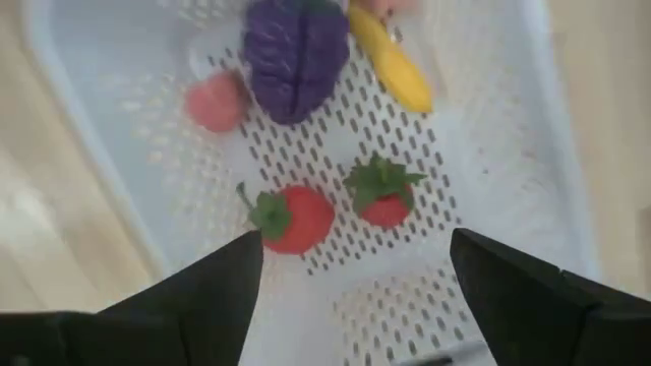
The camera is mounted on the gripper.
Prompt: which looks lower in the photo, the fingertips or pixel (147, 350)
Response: pixel (147, 350)

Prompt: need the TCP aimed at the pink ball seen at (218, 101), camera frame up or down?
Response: up

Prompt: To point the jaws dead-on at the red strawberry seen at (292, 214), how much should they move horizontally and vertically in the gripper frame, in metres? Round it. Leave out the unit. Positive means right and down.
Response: -0.03, 0.03

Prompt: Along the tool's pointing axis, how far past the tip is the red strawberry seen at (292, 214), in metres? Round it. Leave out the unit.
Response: 0.08

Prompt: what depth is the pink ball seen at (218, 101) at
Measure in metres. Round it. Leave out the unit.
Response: 0.18

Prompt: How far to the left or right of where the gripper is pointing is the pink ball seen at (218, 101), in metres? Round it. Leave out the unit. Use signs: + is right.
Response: -0.07

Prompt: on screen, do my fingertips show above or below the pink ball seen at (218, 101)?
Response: below

